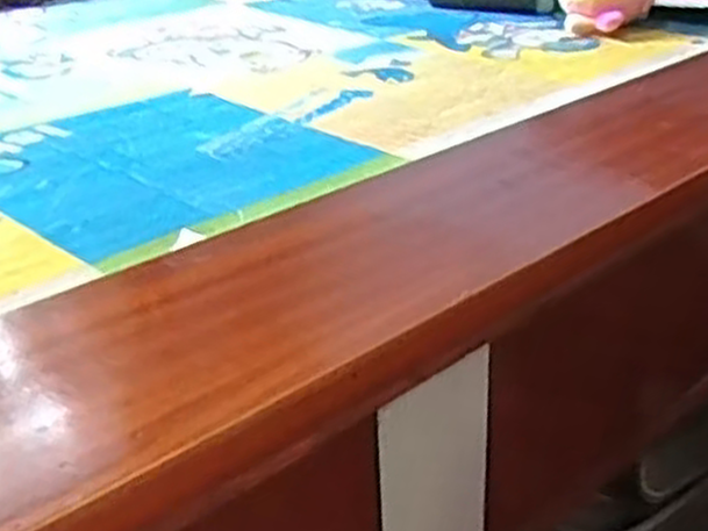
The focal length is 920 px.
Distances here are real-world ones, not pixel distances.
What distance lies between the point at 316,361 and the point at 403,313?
4.8 centimetres

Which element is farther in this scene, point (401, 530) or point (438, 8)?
point (438, 8)

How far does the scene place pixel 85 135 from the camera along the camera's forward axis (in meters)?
0.62

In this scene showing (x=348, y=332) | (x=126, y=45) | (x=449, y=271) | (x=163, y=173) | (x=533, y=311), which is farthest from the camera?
(x=126, y=45)

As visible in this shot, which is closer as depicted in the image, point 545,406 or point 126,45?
point 545,406

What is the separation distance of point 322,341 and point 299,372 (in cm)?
2.2

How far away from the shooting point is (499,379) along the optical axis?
0.47 metres

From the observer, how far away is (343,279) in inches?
15.70

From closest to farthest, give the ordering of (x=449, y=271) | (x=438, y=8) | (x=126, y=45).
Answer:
(x=449, y=271) < (x=126, y=45) < (x=438, y=8)

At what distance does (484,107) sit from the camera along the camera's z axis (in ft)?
2.19

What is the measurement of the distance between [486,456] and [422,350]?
0.13 m

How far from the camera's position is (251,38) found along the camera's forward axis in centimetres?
84.2

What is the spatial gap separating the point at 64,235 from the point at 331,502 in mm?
210

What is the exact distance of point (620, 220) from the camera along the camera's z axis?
0.46 m

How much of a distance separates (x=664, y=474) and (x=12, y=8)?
2.464 ft

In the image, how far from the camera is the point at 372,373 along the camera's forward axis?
35.5cm

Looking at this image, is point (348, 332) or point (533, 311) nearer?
point (348, 332)

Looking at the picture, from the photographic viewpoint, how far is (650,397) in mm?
601

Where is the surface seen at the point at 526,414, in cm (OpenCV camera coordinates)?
(9.3, 8.1, 49.0)

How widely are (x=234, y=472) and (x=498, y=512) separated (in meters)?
0.23

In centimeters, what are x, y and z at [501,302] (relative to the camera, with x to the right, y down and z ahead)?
(6.6, 1.7, 40.4)

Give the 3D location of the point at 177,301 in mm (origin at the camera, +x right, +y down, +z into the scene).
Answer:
(-72, 15, 383)

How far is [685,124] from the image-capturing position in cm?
56.8
